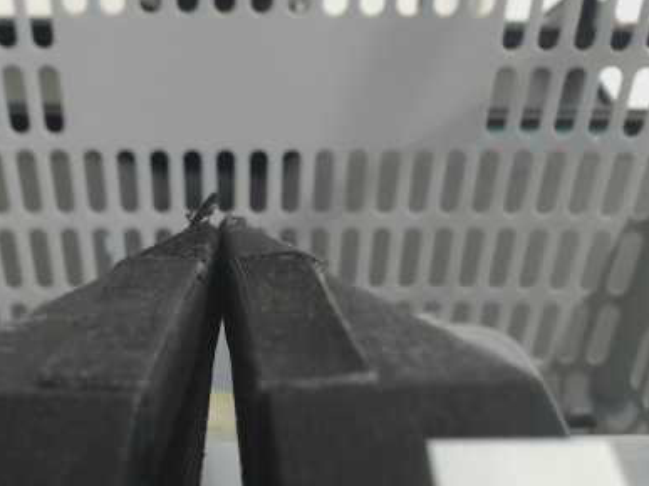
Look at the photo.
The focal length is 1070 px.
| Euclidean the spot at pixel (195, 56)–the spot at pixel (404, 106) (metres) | 0.093 |
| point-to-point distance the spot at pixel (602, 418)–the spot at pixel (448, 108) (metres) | 0.206 |
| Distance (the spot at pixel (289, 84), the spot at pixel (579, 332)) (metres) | 0.231 |
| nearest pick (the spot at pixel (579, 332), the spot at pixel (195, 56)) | spot at pixel (195, 56) |
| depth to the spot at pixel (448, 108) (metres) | 0.464 |
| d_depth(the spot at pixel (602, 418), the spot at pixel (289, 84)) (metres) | 0.125 |
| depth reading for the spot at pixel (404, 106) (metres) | 0.461 |
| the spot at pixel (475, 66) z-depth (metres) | 0.451 |
